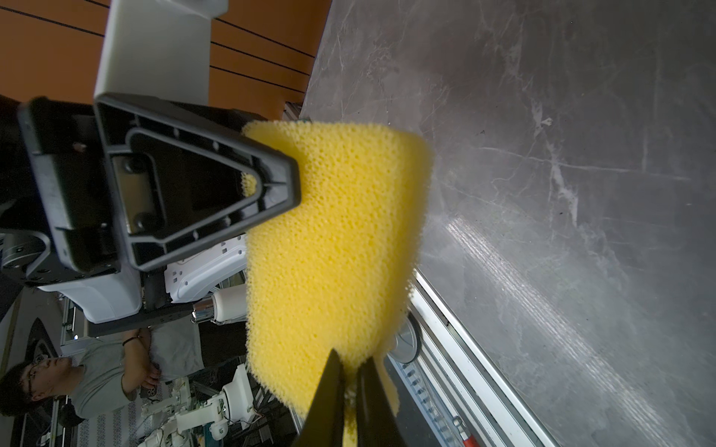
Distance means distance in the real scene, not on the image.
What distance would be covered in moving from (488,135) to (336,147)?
23.4 centimetres

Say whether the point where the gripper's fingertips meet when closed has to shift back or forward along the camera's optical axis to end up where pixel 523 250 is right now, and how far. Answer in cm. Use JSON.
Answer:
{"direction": "forward", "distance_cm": 14.2}

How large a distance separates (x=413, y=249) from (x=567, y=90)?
22.7cm

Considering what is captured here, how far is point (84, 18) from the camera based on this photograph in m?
0.351

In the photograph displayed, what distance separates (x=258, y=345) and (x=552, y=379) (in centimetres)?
26.4

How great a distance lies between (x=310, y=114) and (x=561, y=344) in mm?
487

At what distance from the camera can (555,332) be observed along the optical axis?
222 mm

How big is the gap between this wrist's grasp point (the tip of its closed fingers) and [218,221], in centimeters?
6.9

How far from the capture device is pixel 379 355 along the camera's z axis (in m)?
0.084

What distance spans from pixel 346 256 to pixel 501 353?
263 mm

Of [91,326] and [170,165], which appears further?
[91,326]

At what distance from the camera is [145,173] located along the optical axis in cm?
10.2

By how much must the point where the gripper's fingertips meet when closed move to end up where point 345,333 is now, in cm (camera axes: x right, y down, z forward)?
(0.0, -1.3, -0.8)

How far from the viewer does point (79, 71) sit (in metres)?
0.381

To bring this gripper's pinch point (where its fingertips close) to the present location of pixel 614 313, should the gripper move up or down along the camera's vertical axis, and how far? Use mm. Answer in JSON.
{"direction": "down", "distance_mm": 19}

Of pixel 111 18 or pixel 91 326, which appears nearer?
pixel 111 18

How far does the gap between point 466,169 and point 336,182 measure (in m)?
0.236

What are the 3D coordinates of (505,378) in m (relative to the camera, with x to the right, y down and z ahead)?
(0.160, 0.155, 0.256)

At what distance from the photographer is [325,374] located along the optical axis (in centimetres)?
7.7

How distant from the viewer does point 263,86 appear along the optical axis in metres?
0.530

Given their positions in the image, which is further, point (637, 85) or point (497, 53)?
point (497, 53)

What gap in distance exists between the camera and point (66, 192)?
0.314ft

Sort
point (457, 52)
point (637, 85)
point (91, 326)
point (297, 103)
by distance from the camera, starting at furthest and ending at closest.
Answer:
point (297, 103), point (91, 326), point (457, 52), point (637, 85)

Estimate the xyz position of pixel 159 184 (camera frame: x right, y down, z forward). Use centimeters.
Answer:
(-7.7, -1.2, 10.2)

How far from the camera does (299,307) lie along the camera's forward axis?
0.317ft

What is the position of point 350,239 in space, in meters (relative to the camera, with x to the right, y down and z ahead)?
(0.000, 0.007, 0.081)

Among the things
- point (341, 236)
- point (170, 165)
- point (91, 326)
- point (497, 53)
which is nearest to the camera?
point (341, 236)
